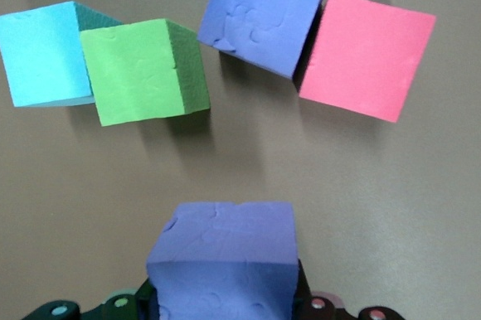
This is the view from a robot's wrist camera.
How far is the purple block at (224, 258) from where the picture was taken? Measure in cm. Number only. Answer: 12.1
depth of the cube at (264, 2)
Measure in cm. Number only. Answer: 18.3
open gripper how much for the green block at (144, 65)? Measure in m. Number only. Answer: 0.081
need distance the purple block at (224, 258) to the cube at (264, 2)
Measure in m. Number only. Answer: 0.143
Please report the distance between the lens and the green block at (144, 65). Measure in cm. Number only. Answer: 20.0
